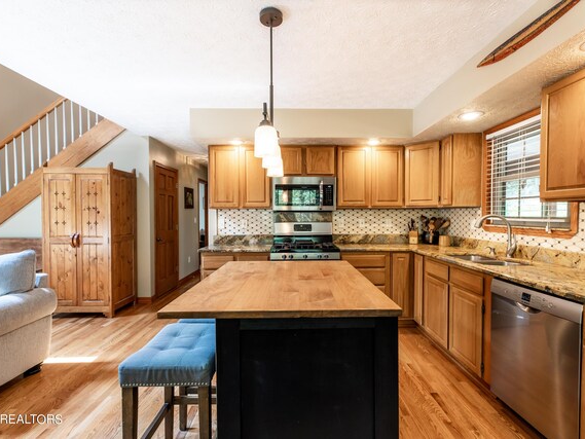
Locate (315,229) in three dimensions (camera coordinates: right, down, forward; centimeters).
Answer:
(31, 14, 387)

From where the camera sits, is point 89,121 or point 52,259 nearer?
point 52,259

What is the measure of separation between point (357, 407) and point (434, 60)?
2.52 metres

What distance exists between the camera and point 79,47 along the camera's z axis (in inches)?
86.0

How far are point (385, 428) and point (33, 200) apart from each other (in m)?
5.01

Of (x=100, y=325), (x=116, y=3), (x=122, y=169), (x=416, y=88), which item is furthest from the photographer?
(x=122, y=169)

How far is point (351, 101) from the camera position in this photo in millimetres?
3188

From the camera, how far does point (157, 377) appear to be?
4.27 ft

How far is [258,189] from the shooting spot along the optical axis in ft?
12.3

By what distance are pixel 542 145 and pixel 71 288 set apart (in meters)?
5.01

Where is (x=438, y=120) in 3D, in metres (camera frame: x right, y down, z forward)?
(1.43, -0.96, 2.80)

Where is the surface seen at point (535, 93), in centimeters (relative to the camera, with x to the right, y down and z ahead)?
(179, -93, 209)

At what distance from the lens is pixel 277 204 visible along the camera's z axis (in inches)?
146

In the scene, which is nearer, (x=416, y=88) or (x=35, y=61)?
(x=35, y=61)

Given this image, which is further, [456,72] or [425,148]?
[425,148]

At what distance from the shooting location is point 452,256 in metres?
2.69

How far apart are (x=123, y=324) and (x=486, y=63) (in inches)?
172

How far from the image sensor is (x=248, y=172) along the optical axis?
3757mm

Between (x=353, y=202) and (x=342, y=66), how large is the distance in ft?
5.72

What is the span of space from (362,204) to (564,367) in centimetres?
254

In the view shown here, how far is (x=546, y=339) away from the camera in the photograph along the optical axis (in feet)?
5.13

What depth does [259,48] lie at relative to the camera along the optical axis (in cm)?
218

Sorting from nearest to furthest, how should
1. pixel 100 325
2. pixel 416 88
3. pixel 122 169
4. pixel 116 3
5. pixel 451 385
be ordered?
pixel 116 3
pixel 451 385
pixel 416 88
pixel 100 325
pixel 122 169
